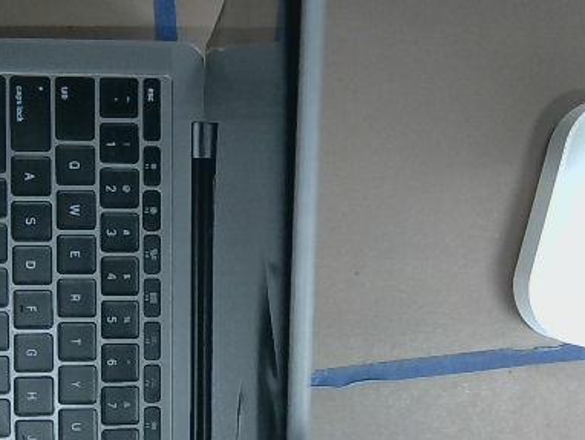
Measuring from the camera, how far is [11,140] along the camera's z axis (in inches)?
11.96

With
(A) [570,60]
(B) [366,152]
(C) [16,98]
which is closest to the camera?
(C) [16,98]

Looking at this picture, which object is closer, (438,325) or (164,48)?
(164,48)

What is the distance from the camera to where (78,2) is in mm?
313

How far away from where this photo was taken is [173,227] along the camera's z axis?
322mm

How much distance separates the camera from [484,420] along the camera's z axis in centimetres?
36.5

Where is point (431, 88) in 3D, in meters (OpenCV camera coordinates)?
(0.066, -0.063, 0.352)

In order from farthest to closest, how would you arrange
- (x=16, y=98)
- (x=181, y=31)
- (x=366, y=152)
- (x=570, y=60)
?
(x=570, y=60) > (x=366, y=152) > (x=181, y=31) > (x=16, y=98)

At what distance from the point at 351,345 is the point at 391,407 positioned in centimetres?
3.8

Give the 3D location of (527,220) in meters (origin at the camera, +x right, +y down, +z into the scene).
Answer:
(0.116, 0.000, 0.366)

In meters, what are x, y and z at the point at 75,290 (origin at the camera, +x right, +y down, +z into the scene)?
(-0.097, 0.032, 0.312)

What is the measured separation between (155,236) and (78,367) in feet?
0.225

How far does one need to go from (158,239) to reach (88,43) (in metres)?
0.092

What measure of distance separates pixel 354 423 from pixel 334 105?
0.506 feet

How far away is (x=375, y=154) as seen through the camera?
1.137 feet

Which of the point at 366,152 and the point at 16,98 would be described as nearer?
the point at 16,98

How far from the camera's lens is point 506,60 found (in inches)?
14.17

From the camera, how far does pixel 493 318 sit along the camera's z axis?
36.4 cm

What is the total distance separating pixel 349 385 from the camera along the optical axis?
348mm

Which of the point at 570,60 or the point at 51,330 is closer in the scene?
the point at 51,330

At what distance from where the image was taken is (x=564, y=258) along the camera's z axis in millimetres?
357

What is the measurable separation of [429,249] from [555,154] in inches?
2.99

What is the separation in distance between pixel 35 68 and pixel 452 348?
9.35 inches
